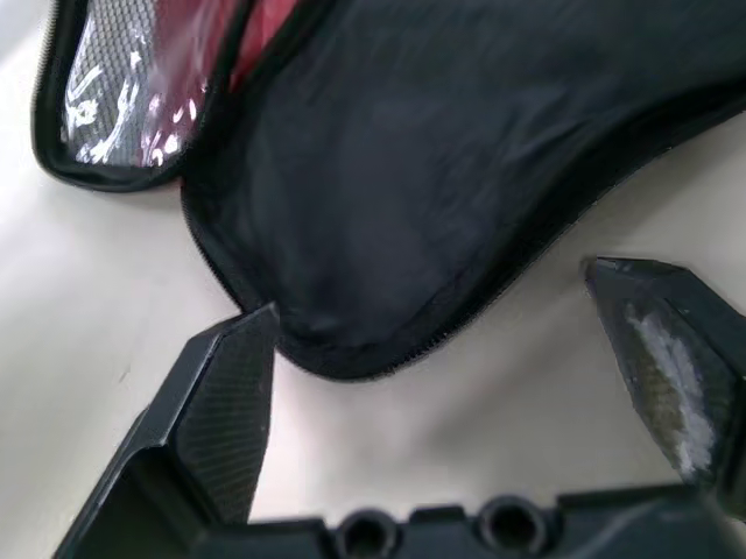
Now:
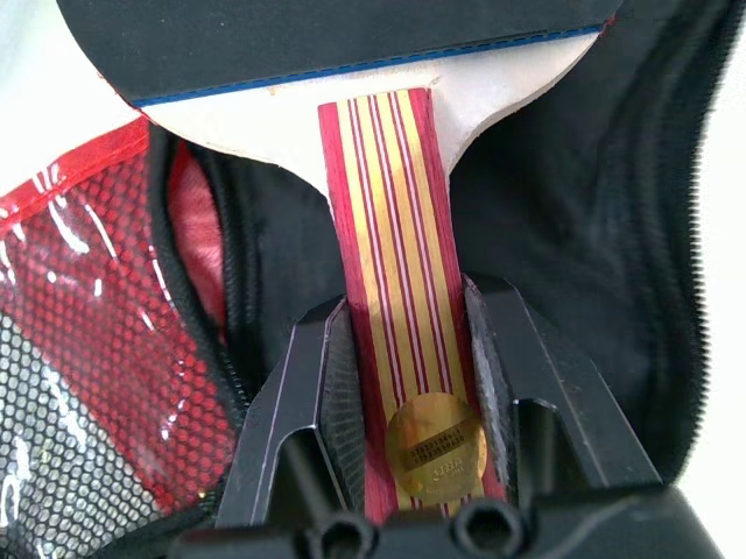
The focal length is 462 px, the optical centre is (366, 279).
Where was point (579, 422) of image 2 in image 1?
on the gripper
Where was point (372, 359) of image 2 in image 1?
moved
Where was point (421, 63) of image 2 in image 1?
out of view
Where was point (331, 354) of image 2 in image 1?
on the gripper
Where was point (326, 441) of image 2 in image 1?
on the gripper
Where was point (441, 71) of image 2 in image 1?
out of view
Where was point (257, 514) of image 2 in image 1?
on the gripper
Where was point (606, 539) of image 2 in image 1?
on the gripper
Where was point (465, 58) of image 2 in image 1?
out of view
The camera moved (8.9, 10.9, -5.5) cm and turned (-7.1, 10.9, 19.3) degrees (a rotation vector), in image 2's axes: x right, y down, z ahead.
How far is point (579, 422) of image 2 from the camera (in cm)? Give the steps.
In image 1: it moves with the camera, so can't triangulate
Depth ≈ 5.8 cm
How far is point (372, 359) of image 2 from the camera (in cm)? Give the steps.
In image 1: it moved, so can't triangulate
Depth ≈ 9.0 cm
